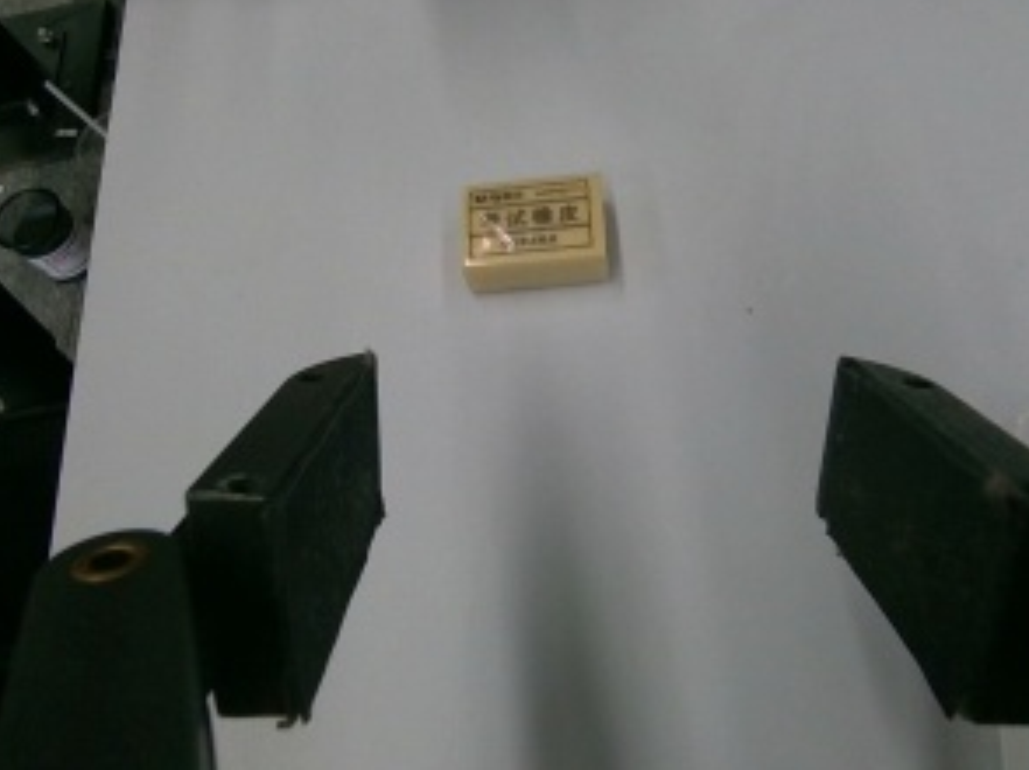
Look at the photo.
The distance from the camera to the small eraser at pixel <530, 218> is 17.1 centimetres.
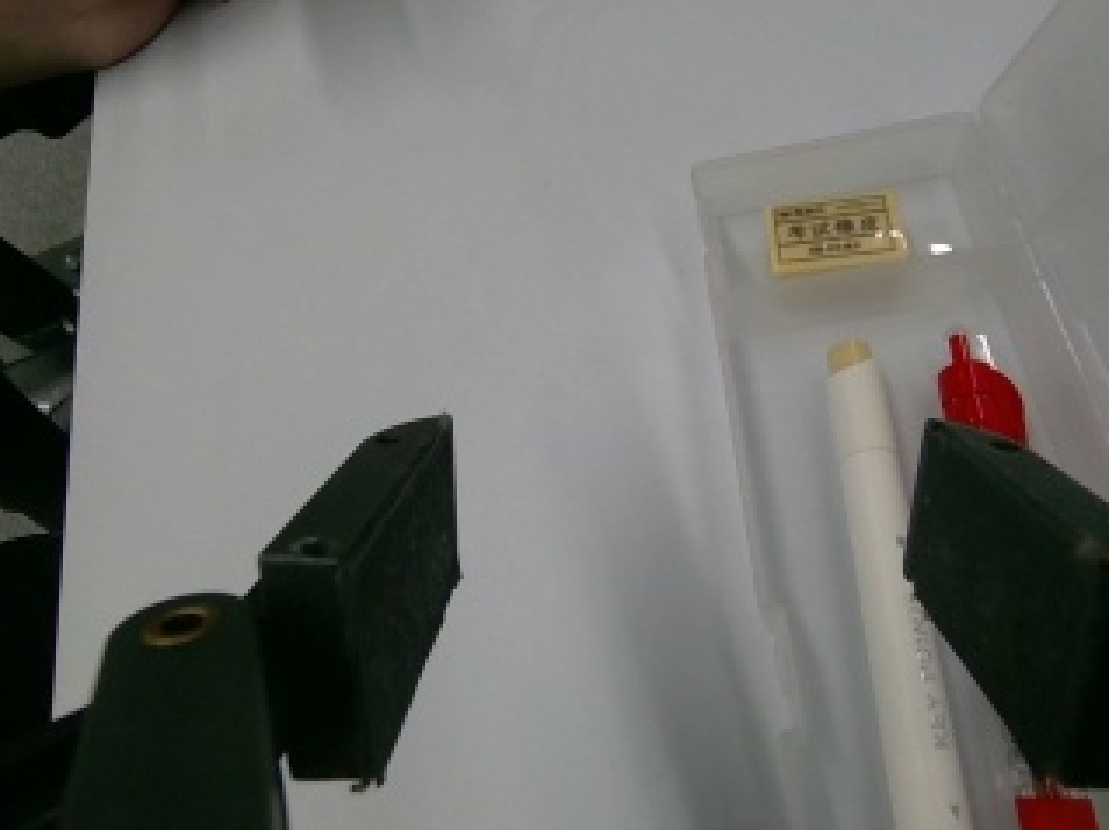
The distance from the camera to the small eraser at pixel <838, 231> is 18.5 centimetres.
